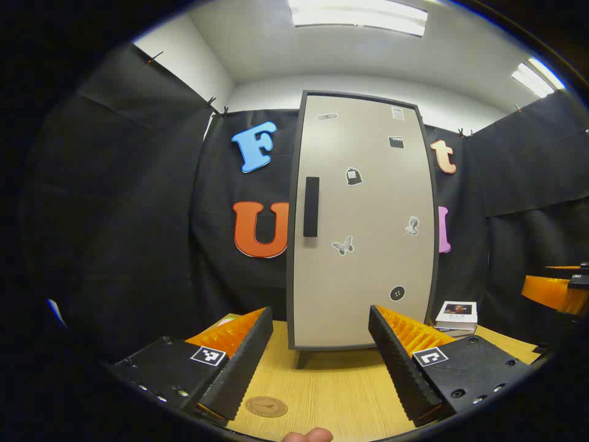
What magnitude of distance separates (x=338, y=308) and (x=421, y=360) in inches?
15.30

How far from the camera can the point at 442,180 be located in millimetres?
869

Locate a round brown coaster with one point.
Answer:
(265, 406)

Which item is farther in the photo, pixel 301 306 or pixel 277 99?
pixel 277 99

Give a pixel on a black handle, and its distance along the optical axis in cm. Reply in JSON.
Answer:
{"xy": [311, 207], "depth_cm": 42.3}

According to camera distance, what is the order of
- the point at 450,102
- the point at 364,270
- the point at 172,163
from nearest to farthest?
1. the point at 364,270
2. the point at 172,163
3. the point at 450,102

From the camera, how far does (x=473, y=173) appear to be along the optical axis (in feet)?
2.743

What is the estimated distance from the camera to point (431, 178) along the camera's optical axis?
408 mm

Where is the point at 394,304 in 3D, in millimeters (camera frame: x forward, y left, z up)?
(387, -233, -230)

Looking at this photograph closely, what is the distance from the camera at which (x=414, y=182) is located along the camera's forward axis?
0.413m

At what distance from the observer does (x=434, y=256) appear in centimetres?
38.6

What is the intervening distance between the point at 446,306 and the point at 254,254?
0.895 metres

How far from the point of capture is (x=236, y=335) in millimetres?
100

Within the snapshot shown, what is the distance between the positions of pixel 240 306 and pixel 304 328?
587 mm

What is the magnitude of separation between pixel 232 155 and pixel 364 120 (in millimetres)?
754

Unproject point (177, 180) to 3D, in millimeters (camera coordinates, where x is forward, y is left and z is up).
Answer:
(824, 585, 223)

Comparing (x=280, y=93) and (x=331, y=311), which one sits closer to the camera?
(x=331, y=311)

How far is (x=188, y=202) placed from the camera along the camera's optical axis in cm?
89.7

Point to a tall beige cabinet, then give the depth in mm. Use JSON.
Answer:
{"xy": [362, 227], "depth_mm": 417}

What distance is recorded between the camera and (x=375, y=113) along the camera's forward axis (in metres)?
0.445
